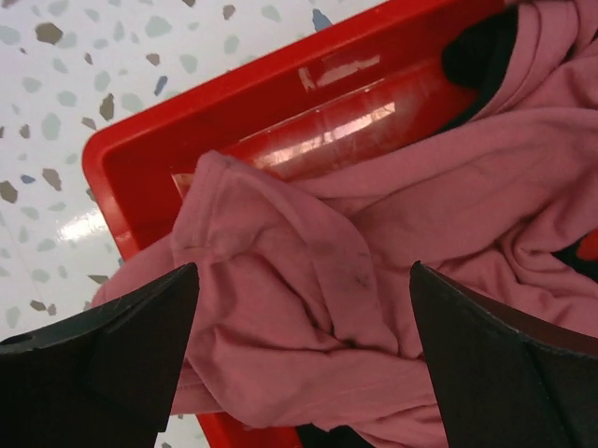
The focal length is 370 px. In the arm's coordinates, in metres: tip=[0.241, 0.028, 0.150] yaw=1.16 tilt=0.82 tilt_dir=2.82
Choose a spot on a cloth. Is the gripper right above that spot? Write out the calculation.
Cloth: pixel (304, 333)
Spot straight below the gripper: (312, 257)
Error right in the picture ≈ -0.006 m
Error up in the picture ≈ -0.046 m
Picture right, in the arm's axes = (cos(yaw), sin(yaw)) = (cos(1.16), sin(1.16)) = (0.399, 0.917)
Picture up, in the arm's axes = (-sin(yaw), cos(yaw)) = (-0.917, 0.399)
Move = error right * picture right + error up * picture up = -0.006 * (0.399, 0.917) + (-0.046) * (-0.917, 0.399) = (0.040, -0.024) m
New position = tip + move = (0.241, 0.028) + (0.040, -0.024) = (0.281, 0.004) m
Length of the move = sqrt(0.040^2 + (-0.024)^2) = 0.047 m
Lined up (within 0.02 m)? 0.047 >= 0.02, so no
